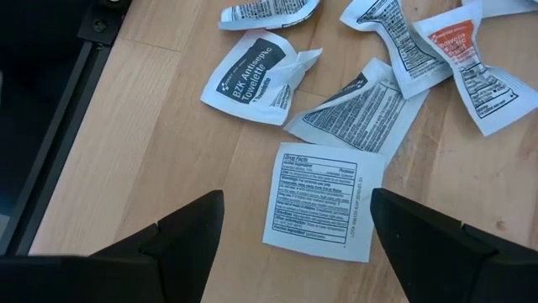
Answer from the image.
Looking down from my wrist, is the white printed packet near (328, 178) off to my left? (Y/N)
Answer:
N
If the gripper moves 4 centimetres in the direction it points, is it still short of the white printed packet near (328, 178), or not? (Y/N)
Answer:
N
